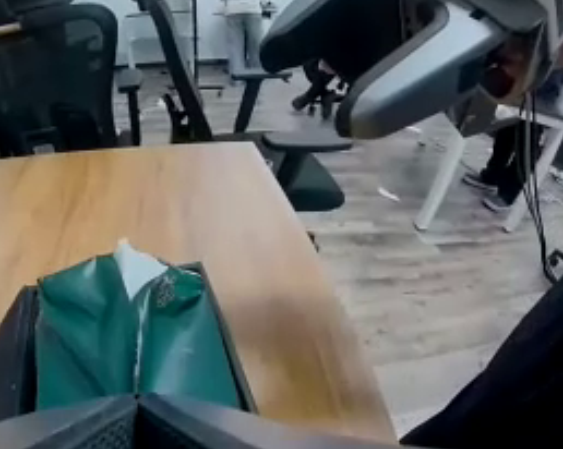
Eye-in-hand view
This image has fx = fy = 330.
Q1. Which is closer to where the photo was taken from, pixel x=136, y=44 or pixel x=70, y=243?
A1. pixel x=70, y=243

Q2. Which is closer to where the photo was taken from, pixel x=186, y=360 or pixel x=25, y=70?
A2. pixel x=186, y=360

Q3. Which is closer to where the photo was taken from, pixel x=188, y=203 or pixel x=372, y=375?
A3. pixel x=372, y=375

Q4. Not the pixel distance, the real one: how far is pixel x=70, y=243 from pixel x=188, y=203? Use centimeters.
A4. ~16.9cm

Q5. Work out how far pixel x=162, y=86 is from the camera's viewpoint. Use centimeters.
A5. ~332.1cm

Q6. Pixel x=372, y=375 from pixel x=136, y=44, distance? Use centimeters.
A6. ~428.8cm

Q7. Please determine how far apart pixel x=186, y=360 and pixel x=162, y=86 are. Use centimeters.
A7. ~376.4cm

